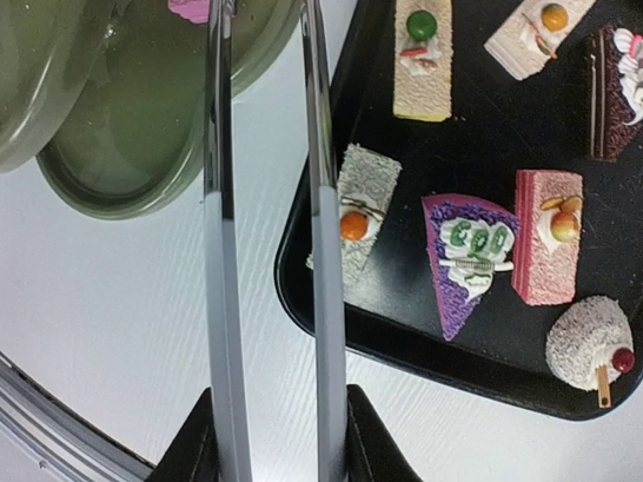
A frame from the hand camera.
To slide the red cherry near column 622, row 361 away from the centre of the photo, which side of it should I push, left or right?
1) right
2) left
2
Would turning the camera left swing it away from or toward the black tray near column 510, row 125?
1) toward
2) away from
2
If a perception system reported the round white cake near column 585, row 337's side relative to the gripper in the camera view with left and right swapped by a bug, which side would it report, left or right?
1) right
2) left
2
